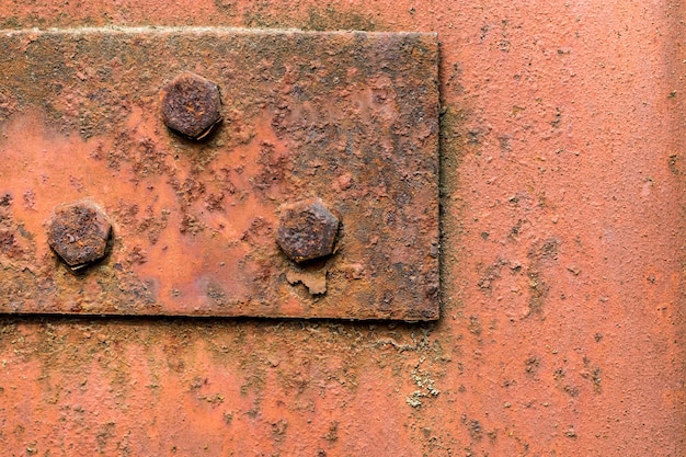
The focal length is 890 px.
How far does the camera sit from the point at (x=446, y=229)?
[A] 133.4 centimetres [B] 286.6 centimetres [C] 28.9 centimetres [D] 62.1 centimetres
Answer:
[C] 28.9 centimetres
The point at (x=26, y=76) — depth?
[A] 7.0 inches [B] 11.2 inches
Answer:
[B] 11.2 inches
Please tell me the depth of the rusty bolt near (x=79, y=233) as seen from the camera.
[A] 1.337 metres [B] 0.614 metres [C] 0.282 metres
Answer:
[C] 0.282 metres
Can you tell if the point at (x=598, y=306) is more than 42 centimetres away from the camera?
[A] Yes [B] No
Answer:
[B] No
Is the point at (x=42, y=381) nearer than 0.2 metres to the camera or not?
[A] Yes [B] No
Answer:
[B] No
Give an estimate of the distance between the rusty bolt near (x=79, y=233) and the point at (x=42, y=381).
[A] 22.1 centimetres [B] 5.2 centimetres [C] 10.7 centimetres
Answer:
[B] 5.2 centimetres
